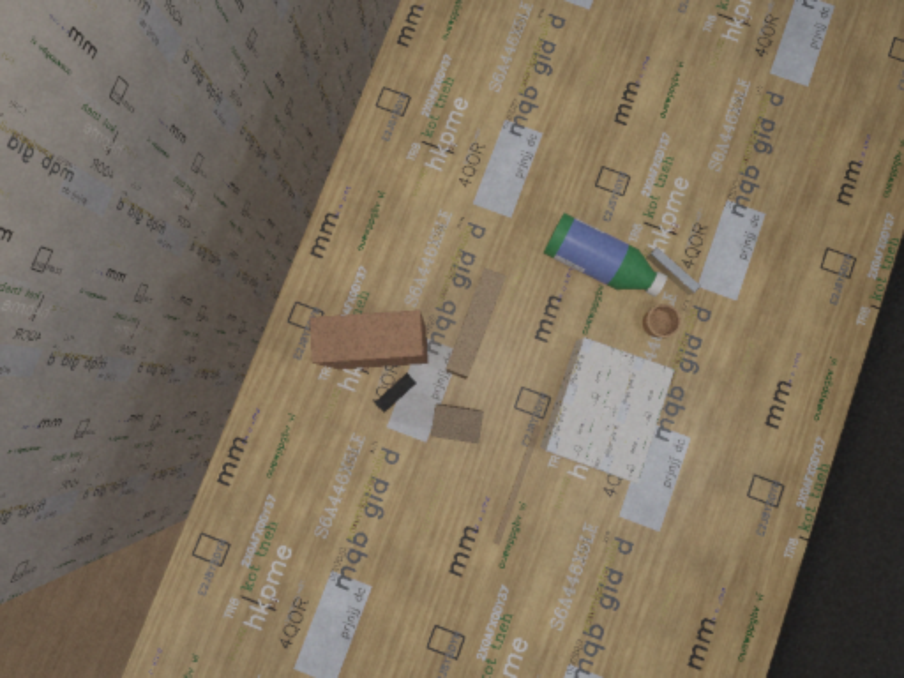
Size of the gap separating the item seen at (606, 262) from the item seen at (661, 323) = 1.1 cm
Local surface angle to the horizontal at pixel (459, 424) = 0 degrees
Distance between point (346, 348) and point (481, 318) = 16.2 cm
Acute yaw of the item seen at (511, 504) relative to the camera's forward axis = 20 degrees
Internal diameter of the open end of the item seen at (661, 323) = 3.7 cm
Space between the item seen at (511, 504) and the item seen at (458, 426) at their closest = 6.8 cm
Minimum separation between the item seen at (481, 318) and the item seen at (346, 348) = 2.6 cm
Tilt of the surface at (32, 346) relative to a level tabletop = 90 degrees
